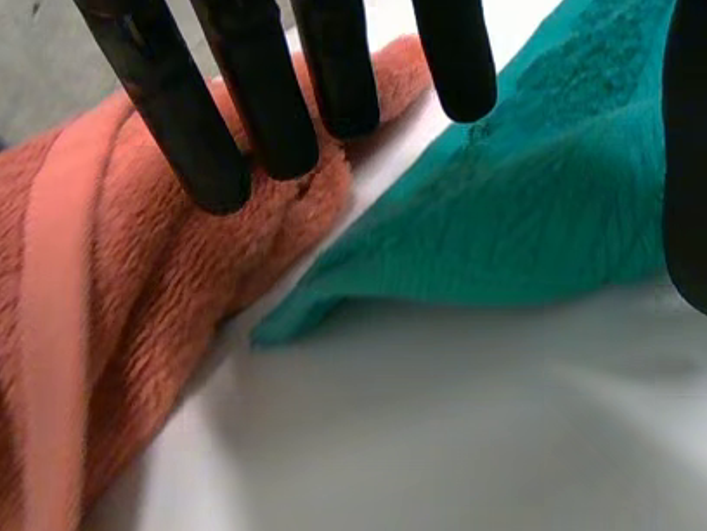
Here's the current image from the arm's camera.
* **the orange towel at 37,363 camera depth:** 5.4 in
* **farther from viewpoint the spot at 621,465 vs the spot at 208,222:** the spot at 208,222
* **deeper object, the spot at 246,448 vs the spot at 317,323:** the spot at 317,323
